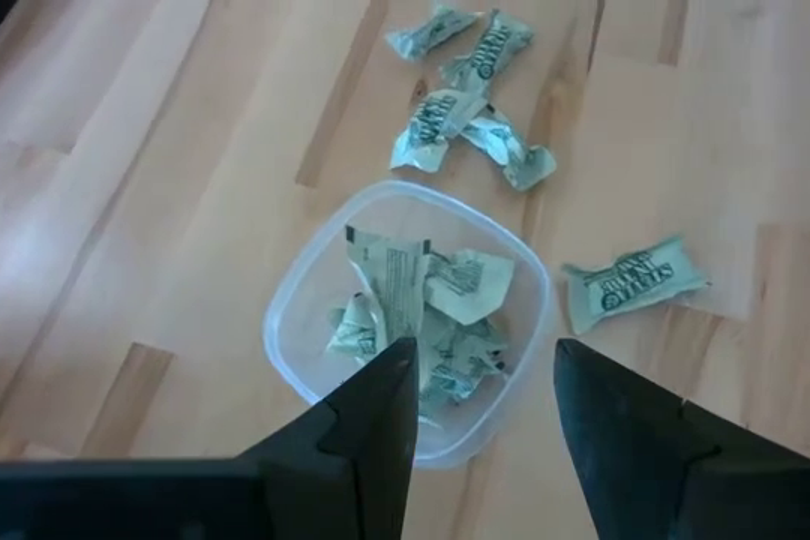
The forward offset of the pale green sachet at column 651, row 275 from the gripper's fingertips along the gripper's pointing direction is 10 centimetres.
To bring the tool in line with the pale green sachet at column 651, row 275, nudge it right.
